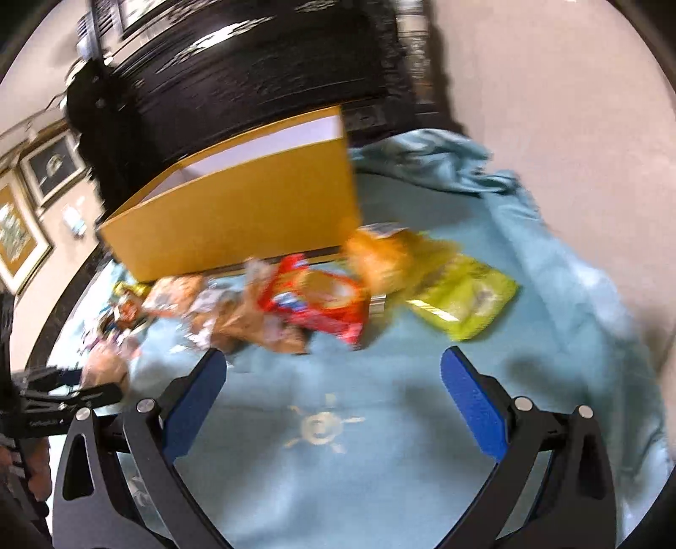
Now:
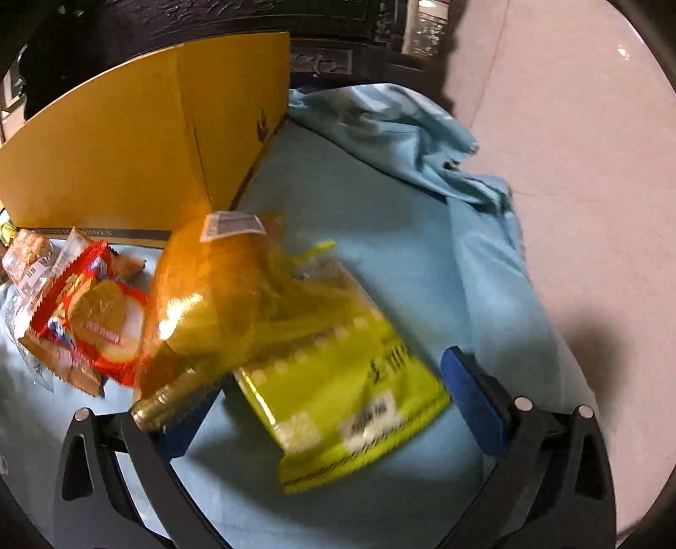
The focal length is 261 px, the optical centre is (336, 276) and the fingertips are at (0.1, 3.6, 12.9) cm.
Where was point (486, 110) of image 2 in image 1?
[487, 127]
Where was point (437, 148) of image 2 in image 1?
[465, 163]
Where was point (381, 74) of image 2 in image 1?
[408, 119]
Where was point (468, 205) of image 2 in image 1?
[495, 193]
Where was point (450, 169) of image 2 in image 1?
[477, 174]
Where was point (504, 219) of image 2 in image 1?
[517, 194]
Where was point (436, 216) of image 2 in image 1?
[478, 206]
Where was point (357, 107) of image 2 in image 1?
[404, 151]
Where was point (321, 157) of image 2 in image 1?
[393, 190]
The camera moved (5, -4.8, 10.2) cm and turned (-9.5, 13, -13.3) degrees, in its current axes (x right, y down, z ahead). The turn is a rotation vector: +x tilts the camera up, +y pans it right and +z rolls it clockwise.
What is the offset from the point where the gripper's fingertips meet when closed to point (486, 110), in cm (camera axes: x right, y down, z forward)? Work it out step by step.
Same point in image 1: (487, 127)
Lens distortion: too large to triangulate
Depth by eye ≈ 17.3 cm
Right of the camera ≈ 13.8 cm
Down from the camera ≈ -15.2 cm
Offset = (right, down, depth) − fingertips = (13.8, -15.2, 17.3) − (0.1, 3.6, 12.9) = (13.7, -18.8, 4.4) cm
Would the fingertips close on that exact spot? no
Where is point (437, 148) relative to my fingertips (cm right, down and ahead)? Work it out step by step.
Same point in image 1: (465, 163)
Lens distortion: too large to triangulate
Depth by eye ≈ 24.0 cm
Right of the camera ≈ 10.8 cm
Down from the camera ≈ -13.7 cm
Offset = (right, down, depth) − fingertips = (10.8, -13.7, 24.0) − (0.1, 3.6, 12.9) = (10.7, -17.3, 11.1) cm
Would the fingertips close on that exact spot? no
